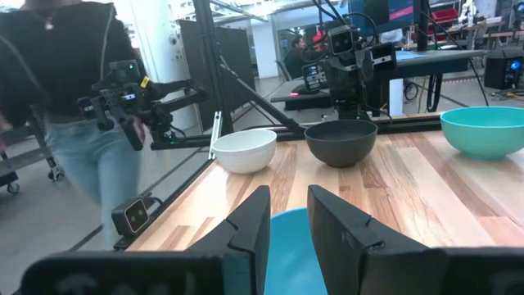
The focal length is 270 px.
Measured left/right from the fingertips, the black top bowl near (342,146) sits 139 mm right.
Depth-wise, along the approach, the black top bowl lies in front of the fingers by 378 mm.
